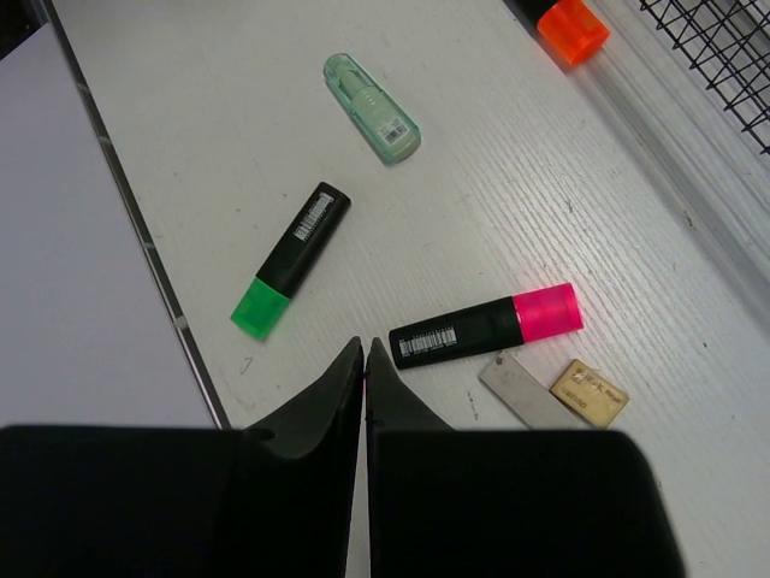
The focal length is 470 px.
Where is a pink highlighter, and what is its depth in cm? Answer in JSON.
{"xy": [509, 322], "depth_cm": 25.3}
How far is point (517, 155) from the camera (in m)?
0.278
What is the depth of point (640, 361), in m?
0.250
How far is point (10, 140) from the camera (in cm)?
37.7
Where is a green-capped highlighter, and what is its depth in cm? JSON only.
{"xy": [279, 277], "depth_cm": 29.1}
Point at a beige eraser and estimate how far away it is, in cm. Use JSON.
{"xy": [581, 388], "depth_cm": 24.5}
